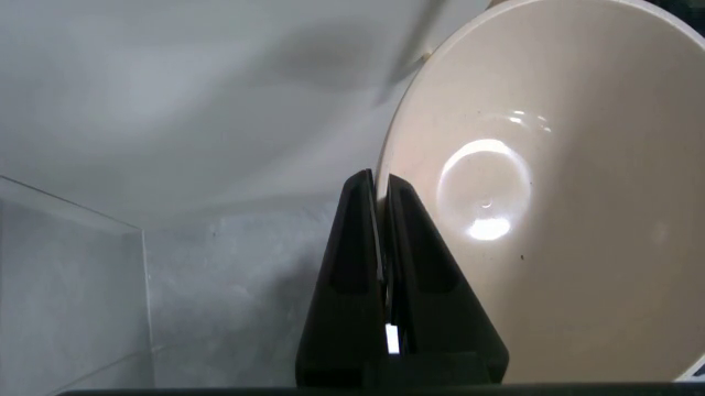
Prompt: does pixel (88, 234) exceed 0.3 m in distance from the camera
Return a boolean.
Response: True

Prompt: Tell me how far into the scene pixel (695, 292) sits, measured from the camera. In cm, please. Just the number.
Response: 13.7

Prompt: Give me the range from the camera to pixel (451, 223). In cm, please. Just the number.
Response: 17.7

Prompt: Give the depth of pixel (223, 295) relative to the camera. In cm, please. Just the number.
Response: 74.1

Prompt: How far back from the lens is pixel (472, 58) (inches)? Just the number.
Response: 5.6

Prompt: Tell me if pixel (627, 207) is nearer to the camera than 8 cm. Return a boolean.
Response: False

